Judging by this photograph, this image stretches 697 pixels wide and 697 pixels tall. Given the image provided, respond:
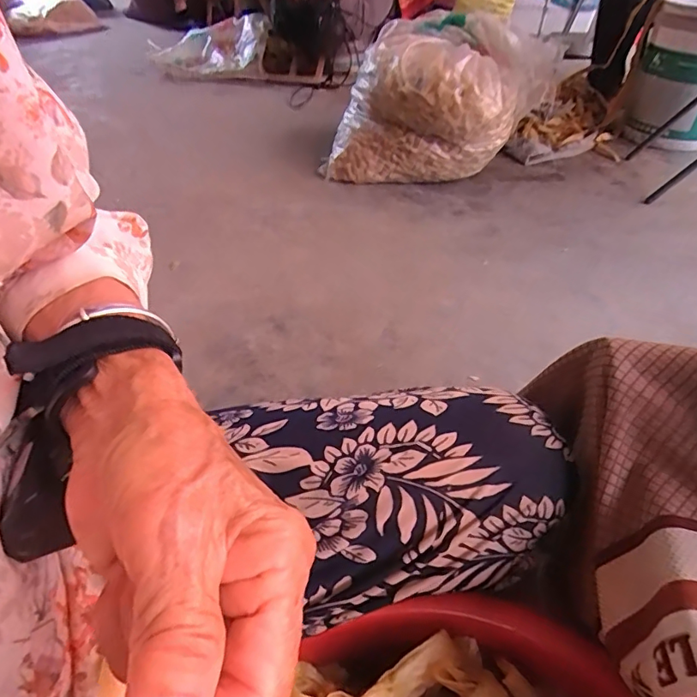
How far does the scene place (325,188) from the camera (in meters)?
1.348

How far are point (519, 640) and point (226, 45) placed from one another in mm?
2627

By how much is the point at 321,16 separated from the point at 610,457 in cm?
215.5

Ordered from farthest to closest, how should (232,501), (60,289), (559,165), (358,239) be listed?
(559,165)
(358,239)
(60,289)
(232,501)

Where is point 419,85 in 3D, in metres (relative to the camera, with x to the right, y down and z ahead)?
(0.170, -0.630, 1.179)

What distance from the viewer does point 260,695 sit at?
0.133 meters

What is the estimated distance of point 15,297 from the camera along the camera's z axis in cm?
23.4

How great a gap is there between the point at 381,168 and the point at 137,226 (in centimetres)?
115.4

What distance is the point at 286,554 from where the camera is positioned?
0.495 feet

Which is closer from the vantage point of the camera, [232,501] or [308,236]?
[232,501]

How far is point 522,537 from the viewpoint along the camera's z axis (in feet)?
0.877

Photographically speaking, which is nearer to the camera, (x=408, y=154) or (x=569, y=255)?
(x=569, y=255)

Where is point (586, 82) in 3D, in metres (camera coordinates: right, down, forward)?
(0.849, -0.948, 1.760)

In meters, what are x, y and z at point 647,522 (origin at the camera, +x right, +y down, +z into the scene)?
(0.143, 0.083, 0.236)

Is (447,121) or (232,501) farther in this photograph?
(447,121)

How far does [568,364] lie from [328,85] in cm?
207.0

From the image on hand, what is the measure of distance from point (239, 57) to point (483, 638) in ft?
8.142

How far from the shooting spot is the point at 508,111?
4.137ft

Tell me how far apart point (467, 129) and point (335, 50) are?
105.0 centimetres

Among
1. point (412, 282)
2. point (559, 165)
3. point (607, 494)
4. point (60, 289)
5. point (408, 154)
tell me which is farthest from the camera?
point (559, 165)

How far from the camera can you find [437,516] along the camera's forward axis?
0.834ft

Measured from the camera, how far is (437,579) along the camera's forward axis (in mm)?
262

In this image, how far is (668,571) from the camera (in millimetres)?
217
